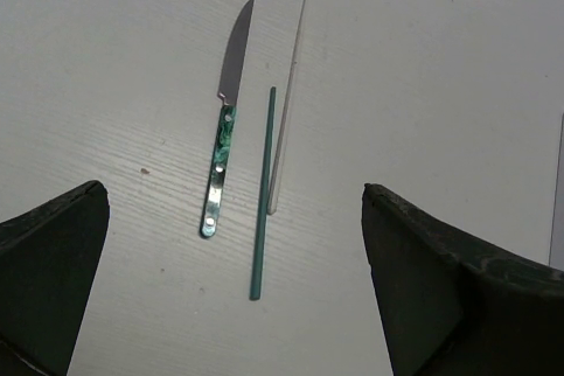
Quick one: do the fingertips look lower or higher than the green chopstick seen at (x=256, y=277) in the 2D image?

higher

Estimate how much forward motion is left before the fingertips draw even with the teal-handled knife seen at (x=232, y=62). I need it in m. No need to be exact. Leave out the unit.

0.24

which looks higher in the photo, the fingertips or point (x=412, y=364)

the fingertips

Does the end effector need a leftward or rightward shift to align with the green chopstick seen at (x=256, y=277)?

right

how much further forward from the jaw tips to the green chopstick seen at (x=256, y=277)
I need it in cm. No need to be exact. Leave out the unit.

7

